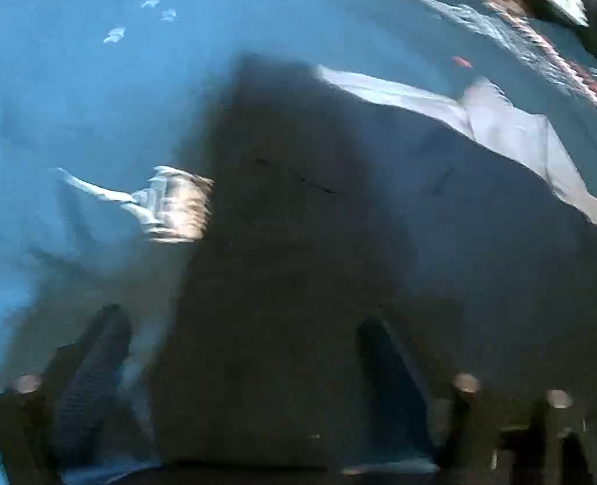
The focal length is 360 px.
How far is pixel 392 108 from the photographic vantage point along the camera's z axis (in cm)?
21.1

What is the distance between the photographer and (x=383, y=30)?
30.1cm

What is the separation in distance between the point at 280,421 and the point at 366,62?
0.795 feet

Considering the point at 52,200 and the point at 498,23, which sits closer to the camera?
the point at 52,200

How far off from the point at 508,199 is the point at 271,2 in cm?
25.5

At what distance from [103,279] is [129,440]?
53 millimetres

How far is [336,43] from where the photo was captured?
9.79 inches

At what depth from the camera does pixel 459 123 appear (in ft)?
0.776

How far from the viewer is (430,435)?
68mm

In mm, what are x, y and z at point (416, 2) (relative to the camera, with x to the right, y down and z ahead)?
(194, -357, 436)

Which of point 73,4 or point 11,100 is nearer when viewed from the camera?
point 11,100

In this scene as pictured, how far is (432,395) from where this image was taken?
0.074 metres

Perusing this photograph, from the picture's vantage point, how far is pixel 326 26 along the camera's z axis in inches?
10.46

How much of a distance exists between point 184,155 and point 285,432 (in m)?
0.116

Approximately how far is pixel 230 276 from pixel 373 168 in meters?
0.090

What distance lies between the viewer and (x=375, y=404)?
109 millimetres

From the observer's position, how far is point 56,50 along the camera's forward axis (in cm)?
16.1

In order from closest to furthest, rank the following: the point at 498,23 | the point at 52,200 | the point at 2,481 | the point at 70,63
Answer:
the point at 2,481 < the point at 52,200 < the point at 70,63 < the point at 498,23

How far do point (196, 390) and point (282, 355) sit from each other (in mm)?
29

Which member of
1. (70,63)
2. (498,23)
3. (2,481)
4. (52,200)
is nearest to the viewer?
(2,481)

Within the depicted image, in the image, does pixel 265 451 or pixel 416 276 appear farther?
pixel 416 276

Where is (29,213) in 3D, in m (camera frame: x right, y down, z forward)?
(-0.101, -0.011, 0.107)

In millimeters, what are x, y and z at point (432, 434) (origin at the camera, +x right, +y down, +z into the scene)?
(31, 42, 68)
